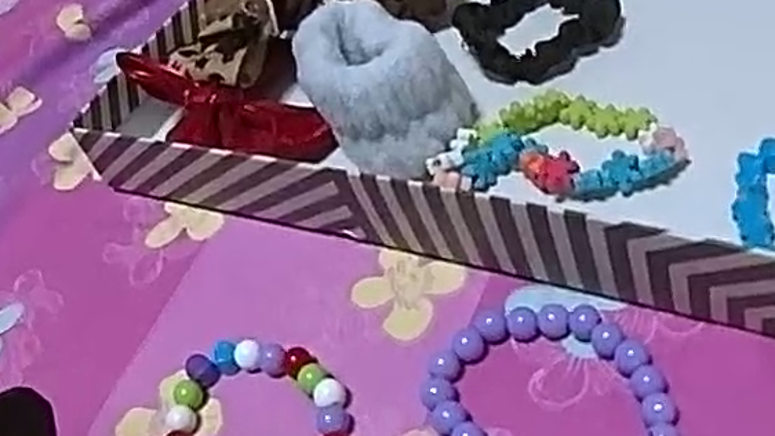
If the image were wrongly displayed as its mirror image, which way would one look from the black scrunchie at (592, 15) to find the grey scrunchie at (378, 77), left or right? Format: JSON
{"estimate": "right"}
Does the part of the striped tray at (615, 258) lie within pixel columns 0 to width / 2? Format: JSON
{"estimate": "no"}
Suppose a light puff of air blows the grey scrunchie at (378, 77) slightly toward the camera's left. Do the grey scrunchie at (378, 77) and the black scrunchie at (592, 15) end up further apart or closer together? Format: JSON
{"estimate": "further apart"}
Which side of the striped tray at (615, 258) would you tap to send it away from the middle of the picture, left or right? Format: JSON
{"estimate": "left"}
